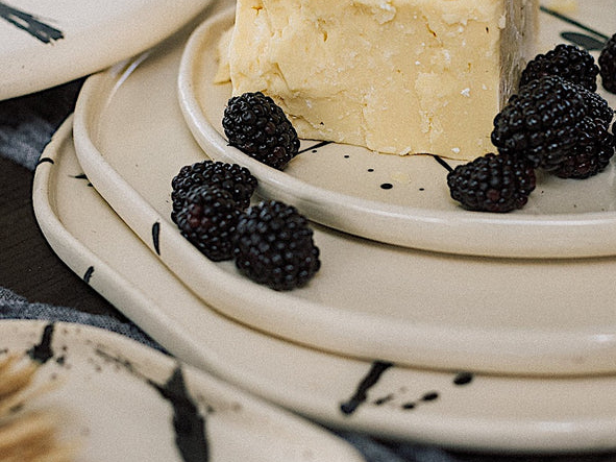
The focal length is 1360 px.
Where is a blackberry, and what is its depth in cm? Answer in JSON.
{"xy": [548, 120], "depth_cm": 33.5}
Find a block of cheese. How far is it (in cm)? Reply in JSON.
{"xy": [395, 28], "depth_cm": 35.3}
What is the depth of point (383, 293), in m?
0.314
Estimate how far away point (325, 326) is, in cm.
29.7
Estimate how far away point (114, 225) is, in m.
0.343
